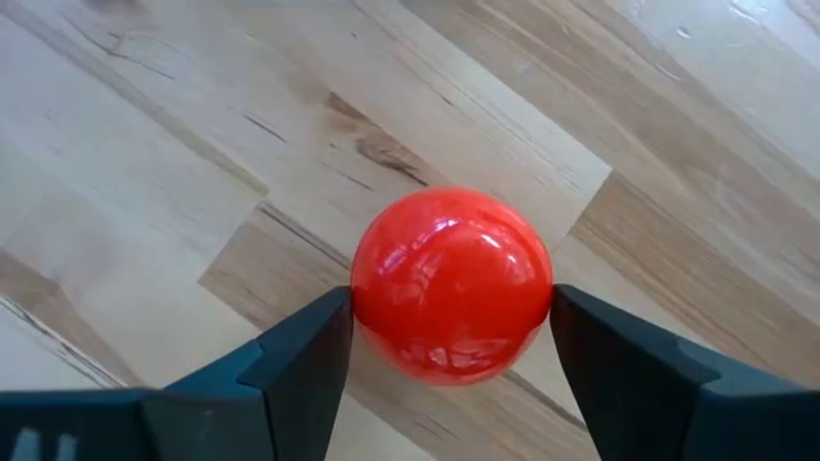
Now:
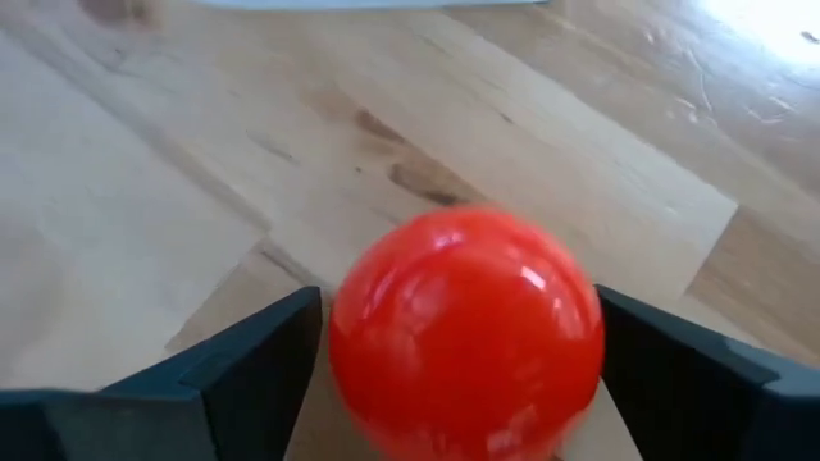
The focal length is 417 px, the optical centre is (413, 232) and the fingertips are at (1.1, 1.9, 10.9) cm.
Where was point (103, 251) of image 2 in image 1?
[135, 211]
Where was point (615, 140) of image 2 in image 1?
[529, 119]
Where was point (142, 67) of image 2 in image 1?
[139, 52]
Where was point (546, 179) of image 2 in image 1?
[474, 150]
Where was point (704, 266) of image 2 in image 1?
[582, 215]
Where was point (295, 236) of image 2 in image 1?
[287, 198]
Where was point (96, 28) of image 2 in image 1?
[89, 12]
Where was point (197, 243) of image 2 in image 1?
[211, 205]
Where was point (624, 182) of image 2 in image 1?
[532, 153]
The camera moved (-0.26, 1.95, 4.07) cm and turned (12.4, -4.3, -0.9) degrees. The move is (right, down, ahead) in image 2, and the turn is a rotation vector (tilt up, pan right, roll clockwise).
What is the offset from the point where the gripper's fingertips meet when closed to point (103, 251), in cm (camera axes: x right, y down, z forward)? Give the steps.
Match in image 1: (135, 211)
Lens distortion: small
Corrected for the turn = (135, 211) rotated by (-12.4, 4.3, 0.9) degrees = (175, 297)
Parallax in x = 175 - 103 = 72 px
Pixels from centre = 175 - 413 = -238 px
Depth = (focal length * move right - pixels from centre * move ahead) / parallax = (417 * (-0.26) - (-238) * 4.07) / 72 = (-108.42 - (-968.66)) / 72 = 860.24 / 72 = 11.9 cm
Right of the camera ~ -9.0 cm
Down from the camera ~ 0.6 cm
From the fingertips = (right, down, depth) - fingertips = (-9.0, 0.6, 11.9) - (1.1, 1.9, 10.9) = (-10.1, -1.3, 1.0) cm
Between the fingers? no
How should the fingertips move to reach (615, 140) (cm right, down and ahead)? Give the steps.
Match in image 1: (529, 119)
Lens distortion: small
Corrected for the turn = (529, 119) rotated by (-12.4, 4.3, 0.9) degrees = (560, 212)
Parallax in y = 212 - 140 = 72 px
Pixels from centre = 212 - 232 = -20 px
Depth = (focal length * move down - pixels from centre * move ahead) / parallax = (417 * 1.95 - (-20) * 4.07) / 72 = (813.15 - (-81.4)) / 72 = 894.55 / 72 = 12.4 cm
Right of the camera = (x - centre x) * depth / focal length = (615 - 413) * 12.4 / 417 = 6.0 cm
Down from the camera = (y - centre y) * depth / focal length = (140 - 232) * 12.4 / 417 = -2.7 cm
From the fingertips = (right, down, depth) - fingertips = (6.0, -2.7, 12.4) - (1.1, 1.9, 10.9) = (4.9, -4.6, 1.5) cm
Between the fingers? no
